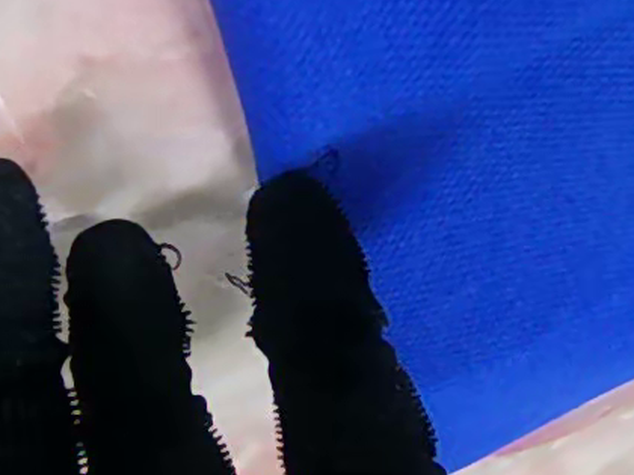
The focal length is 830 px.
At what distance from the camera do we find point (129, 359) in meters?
0.10

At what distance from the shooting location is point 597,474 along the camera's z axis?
35.1cm

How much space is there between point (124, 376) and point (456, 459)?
0.653ft

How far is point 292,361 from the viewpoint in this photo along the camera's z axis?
0.359 feet

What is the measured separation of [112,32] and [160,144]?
0.02 m

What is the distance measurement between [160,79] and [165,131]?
1.0 centimetres

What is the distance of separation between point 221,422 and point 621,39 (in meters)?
0.12

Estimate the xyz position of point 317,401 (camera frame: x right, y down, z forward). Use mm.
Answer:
(0, 21, 105)

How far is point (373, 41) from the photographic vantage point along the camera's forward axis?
138mm

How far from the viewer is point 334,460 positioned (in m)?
0.10

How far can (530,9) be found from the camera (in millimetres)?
149

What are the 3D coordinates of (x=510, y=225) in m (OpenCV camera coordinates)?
(0.042, -0.003, 0.194)

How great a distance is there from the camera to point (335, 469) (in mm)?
100

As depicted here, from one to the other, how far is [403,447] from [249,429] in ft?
0.38

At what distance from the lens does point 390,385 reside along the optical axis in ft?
0.35

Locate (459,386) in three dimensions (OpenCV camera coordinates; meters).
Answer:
(0.039, 0.043, 0.241)

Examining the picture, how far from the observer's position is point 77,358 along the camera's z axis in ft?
0.34

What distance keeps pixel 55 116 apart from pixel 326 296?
0.05 meters
